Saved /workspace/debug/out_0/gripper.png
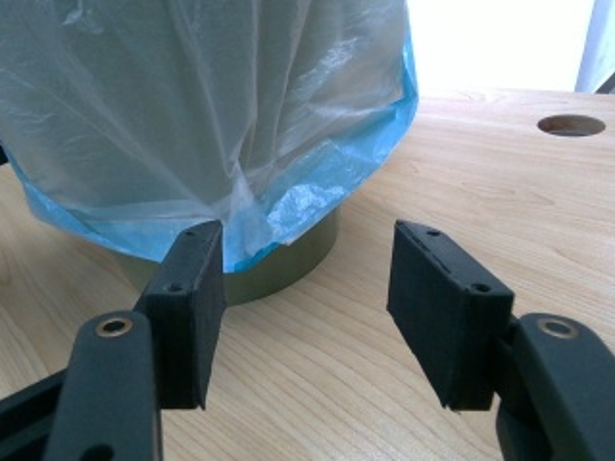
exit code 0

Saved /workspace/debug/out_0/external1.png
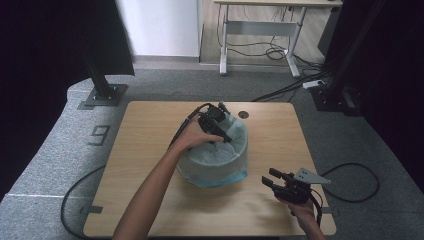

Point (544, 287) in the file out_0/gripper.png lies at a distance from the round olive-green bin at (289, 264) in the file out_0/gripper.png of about 139 mm.
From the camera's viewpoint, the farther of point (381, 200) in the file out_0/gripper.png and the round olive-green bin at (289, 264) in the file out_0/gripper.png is point (381, 200) in the file out_0/gripper.png.
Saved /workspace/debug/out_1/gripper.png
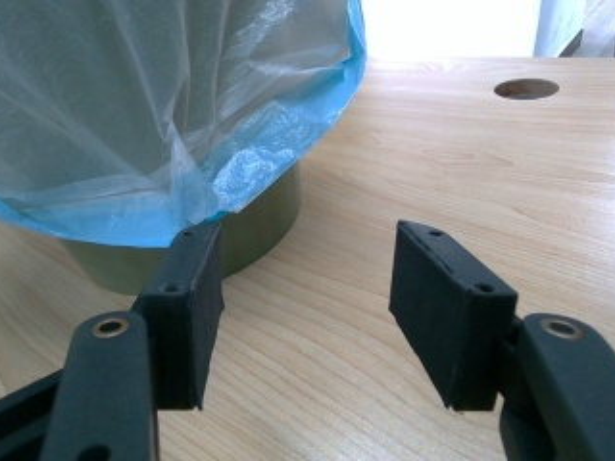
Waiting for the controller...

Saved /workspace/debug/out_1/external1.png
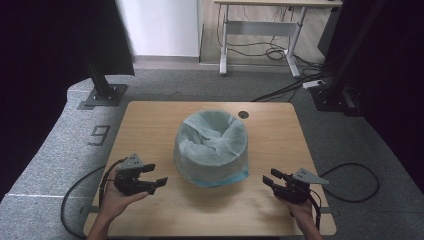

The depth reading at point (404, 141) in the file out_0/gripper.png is 405 mm.
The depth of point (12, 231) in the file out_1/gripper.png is 325 mm.
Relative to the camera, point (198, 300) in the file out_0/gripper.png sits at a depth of 75 mm.
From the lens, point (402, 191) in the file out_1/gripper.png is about 286 mm away.
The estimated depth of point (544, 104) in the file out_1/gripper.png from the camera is 356 mm.
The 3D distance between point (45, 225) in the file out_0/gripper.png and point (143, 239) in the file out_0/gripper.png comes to 232 mm.
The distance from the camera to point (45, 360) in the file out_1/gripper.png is 210 mm.
